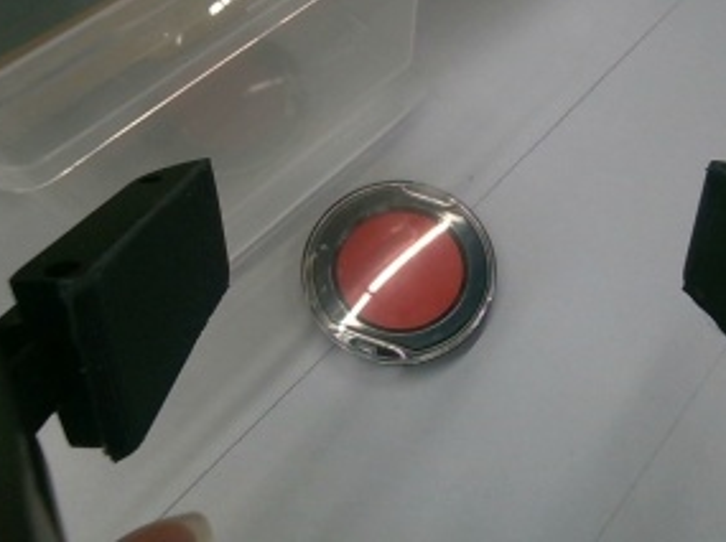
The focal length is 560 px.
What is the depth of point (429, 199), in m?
0.19
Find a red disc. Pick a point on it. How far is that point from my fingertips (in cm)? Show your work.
Where the fingertips would meet: at (444, 213), depth ~ 10.8 cm
Red disc: at (398, 268), depth ~ 17.9 cm
Ahead = object depth - fingertip depth = 17.9 - 10.8 = 7.1 cm
Right of the fingertips ~ -1.2 cm
Down from the fingertips ~ 1.5 cm
Straight-line distance = sqrt(ahead**2 + right**2 + down**2) = sqrt(7.1**2 + (-1.2)**2 + 1.5**2) = 7.4 cm
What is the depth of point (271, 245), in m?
0.19
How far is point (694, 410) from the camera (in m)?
0.17
